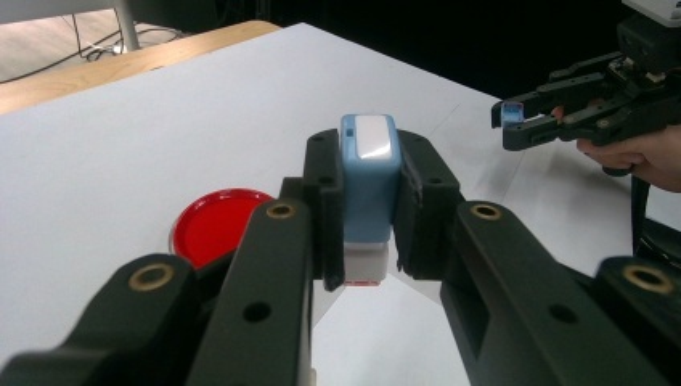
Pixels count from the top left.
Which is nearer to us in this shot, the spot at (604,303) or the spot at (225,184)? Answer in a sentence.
Of the spot at (225,184) and the spot at (604,303), the one nearer the lens is the spot at (604,303).
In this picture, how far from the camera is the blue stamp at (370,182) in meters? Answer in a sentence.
The blue stamp at (370,182) lies at roughly 0.098 m from the camera.
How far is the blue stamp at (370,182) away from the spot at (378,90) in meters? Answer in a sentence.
The blue stamp at (370,182) and the spot at (378,90) sit about 0.360 m from each other.
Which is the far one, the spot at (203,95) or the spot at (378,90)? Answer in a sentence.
For the spot at (203,95) versus the spot at (378,90), the deeper object is the spot at (378,90).
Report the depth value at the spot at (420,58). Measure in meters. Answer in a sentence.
Measured from the camera, the spot at (420,58) is 1.103 m away.
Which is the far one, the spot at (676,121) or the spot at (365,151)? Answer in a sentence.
Between the spot at (365,151) and the spot at (676,121), the one that lies farther from the camera is the spot at (676,121).
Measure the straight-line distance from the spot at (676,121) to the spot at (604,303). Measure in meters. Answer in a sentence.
The direct distance between the spot at (676,121) and the spot at (604,303) works out to 0.291 m.
